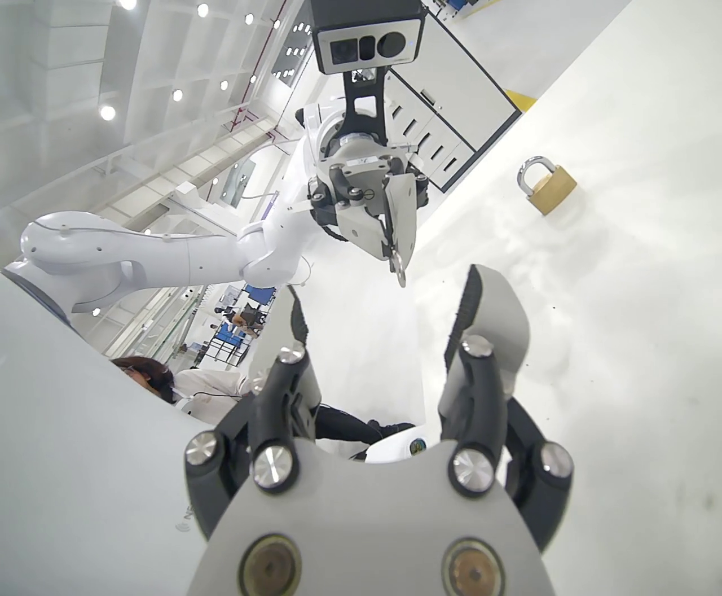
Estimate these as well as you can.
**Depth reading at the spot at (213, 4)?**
348.9 centimetres

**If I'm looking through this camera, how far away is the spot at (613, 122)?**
27.5 centimetres

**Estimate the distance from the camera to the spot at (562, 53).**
179.9 centimetres

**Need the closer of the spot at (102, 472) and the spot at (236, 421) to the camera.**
The spot at (236, 421)

